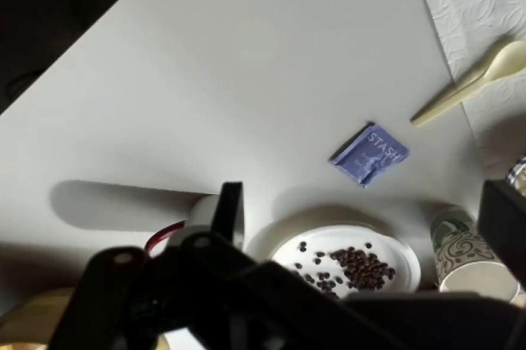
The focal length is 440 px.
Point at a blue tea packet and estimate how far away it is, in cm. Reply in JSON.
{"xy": [375, 151], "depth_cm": 53.8}
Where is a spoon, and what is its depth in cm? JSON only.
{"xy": [514, 56], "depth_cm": 46.2}
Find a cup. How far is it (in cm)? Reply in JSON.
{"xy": [472, 272], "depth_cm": 49.4}
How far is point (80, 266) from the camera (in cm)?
68.6
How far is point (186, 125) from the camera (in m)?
0.54
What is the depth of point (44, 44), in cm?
157.7
